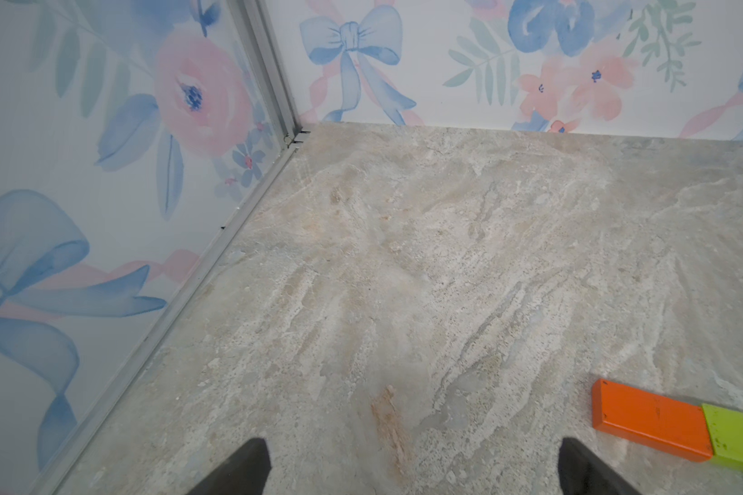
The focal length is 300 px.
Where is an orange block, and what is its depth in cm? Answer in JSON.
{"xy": [633, 414], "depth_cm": 19.4}
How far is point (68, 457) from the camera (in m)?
0.217
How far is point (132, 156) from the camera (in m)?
0.289
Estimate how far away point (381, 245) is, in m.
0.320
